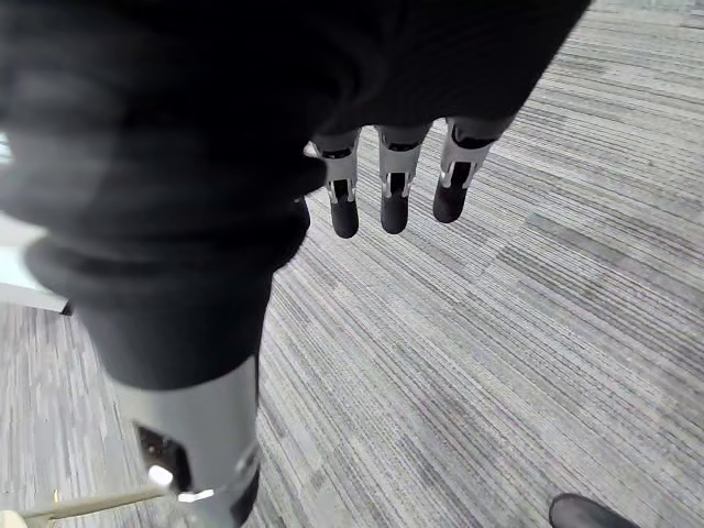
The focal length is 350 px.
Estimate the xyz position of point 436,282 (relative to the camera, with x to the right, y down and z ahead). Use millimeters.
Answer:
(207, 3, 711)

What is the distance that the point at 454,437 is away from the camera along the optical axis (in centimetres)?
58.7

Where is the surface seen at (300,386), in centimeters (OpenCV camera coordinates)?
(-7.8, 24.0, 78.7)

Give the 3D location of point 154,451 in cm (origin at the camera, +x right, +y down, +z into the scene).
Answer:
(-3.9, 3.7, 7.6)

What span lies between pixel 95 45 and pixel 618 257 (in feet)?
2.330

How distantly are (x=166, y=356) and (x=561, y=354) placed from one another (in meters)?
0.635

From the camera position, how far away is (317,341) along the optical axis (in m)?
0.808

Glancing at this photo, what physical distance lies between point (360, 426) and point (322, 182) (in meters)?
0.683

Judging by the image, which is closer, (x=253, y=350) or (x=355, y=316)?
(x=253, y=350)

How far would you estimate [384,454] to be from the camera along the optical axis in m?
0.635

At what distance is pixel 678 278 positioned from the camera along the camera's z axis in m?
0.510

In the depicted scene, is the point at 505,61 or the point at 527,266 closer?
the point at 505,61

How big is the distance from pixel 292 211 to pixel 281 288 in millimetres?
839

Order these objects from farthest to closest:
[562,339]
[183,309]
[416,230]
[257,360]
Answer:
[416,230] > [562,339] > [257,360] > [183,309]

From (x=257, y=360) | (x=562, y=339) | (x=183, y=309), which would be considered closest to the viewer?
(x=183, y=309)

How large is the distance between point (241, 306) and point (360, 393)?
68.3cm

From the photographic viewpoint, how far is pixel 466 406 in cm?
59.5

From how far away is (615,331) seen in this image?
20.80 inches

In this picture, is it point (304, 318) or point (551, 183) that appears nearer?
point (551, 183)

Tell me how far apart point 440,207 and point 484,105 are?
0.091 metres

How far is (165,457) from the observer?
0.249ft

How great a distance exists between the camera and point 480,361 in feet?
2.007

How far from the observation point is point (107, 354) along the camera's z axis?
2.59 inches
